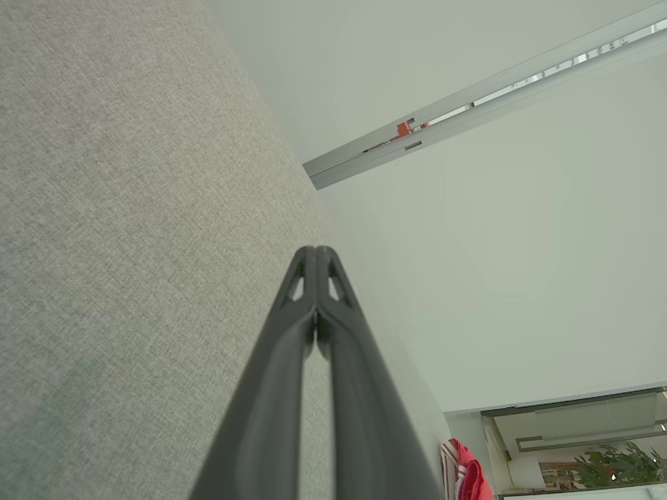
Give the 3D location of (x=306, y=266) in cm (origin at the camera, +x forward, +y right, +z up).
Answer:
(9.3, -0.7, -0.4)

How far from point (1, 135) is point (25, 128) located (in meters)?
0.011

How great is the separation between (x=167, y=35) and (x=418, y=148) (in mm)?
552

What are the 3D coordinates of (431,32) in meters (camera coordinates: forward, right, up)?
(0.586, 0.171, 0.380)

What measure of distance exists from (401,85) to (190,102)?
1.651ft

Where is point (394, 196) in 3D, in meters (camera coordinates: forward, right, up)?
(0.770, 0.137, 0.121)

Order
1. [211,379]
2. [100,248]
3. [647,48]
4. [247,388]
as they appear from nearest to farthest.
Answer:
[247,388] → [100,248] → [211,379] → [647,48]

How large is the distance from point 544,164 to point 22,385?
0.818 m

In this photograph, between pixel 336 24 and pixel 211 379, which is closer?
pixel 211 379

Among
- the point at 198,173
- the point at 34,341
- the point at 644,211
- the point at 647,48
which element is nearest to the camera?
the point at 34,341

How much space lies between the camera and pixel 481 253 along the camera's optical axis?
82.4 centimetres

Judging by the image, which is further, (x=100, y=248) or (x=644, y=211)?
(x=644, y=211)

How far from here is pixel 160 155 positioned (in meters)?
0.200

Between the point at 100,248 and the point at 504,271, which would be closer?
the point at 100,248

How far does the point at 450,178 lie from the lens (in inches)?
28.75

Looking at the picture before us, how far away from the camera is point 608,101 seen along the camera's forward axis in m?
0.601

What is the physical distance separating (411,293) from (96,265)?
0.838m

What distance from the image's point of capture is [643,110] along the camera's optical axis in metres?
0.601

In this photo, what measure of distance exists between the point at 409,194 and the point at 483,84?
0.251 meters

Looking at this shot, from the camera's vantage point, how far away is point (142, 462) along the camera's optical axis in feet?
0.482

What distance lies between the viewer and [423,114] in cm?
66.6

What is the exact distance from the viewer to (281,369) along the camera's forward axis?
0.206ft

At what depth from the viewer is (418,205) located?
0.774m
